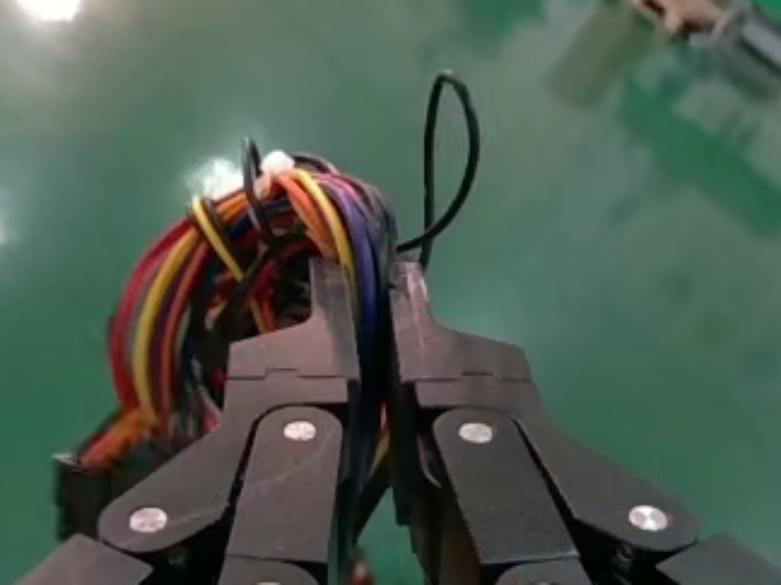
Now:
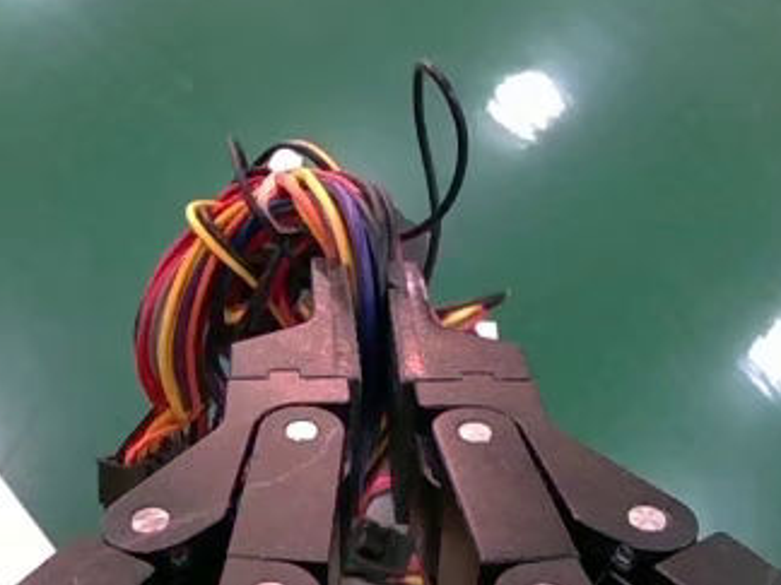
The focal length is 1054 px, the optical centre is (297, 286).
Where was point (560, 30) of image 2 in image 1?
[459, 306]
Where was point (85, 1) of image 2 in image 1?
[8, 250]
